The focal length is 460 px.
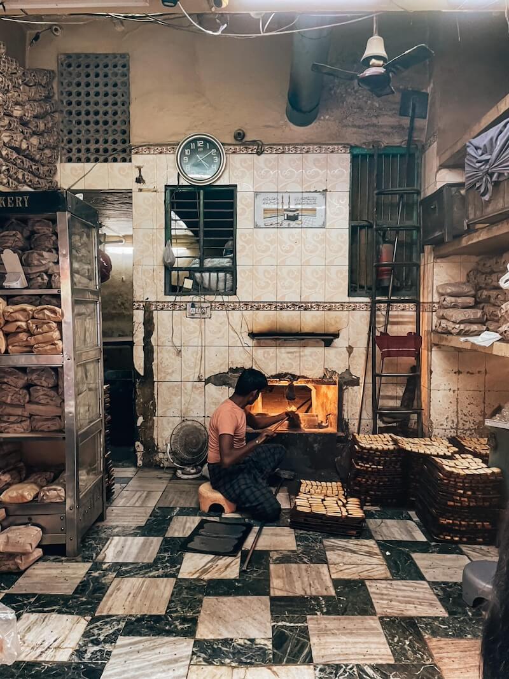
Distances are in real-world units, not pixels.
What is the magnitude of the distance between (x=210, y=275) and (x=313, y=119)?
7.42 ft

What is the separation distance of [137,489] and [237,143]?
13.9 feet

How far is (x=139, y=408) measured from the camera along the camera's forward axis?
586cm

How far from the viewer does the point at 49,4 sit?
3.26 metres

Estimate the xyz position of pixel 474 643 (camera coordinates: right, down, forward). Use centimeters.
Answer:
(127, 175, 266)

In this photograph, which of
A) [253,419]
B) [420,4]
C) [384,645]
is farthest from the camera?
[253,419]

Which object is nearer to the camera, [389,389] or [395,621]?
[395,621]

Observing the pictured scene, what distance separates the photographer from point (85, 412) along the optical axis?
13.1ft

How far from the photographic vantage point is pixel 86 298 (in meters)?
4.03

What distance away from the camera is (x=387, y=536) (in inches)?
157

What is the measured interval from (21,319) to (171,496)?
95.7 inches

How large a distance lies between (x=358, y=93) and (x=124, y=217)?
4034 millimetres

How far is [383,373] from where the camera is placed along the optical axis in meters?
5.71

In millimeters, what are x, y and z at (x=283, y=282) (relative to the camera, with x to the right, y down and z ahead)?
(362, -717, 5770)

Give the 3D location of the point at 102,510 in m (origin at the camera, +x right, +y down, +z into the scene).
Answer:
(-1.41, 1.58, 4.26)

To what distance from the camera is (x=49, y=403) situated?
376cm

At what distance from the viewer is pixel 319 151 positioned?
222 inches

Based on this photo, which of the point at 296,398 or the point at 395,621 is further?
the point at 296,398

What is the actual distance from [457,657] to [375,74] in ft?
14.7

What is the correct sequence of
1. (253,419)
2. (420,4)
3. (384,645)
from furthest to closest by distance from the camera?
(253,419), (420,4), (384,645)

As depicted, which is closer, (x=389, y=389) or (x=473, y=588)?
(x=473, y=588)

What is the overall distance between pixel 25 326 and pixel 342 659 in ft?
10.4

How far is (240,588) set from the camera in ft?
10.5
